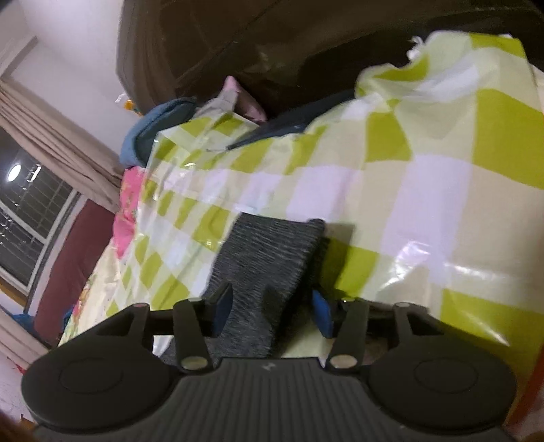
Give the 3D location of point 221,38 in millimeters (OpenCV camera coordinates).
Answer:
(-99, -396, 408)

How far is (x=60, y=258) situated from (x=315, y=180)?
2.395m

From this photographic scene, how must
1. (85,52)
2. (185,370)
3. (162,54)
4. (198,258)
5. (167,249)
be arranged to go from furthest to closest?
(85,52) → (162,54) → (167,249) → (198,258) → (185,370)

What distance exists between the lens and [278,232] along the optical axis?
6.49 inches

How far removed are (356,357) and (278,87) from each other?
52.2cm

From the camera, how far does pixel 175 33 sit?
0.456 meters

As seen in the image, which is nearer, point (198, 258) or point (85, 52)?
point (198, 258)

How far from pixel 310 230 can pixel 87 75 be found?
2.380 metres

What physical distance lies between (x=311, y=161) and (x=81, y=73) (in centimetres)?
243.9

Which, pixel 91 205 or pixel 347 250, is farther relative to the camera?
pixel 91 205

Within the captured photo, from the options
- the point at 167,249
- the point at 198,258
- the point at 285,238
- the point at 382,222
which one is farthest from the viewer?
the point at 167,249

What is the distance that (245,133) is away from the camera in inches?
19.69

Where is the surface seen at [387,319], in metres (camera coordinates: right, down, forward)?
(0.043, 0.033, 0.081)

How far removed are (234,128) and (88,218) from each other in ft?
6.311

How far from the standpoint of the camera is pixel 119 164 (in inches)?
75.66

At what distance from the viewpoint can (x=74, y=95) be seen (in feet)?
4.960

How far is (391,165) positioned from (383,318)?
0.328ft

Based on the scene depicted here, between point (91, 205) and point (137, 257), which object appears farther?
point (91, 205)

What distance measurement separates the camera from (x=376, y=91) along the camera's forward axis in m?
0.195

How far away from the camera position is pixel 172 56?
547mm

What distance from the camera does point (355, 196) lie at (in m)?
0.161

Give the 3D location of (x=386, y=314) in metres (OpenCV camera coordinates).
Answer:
(0.044, 0.031, 0.083)

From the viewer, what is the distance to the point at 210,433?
0.113ft
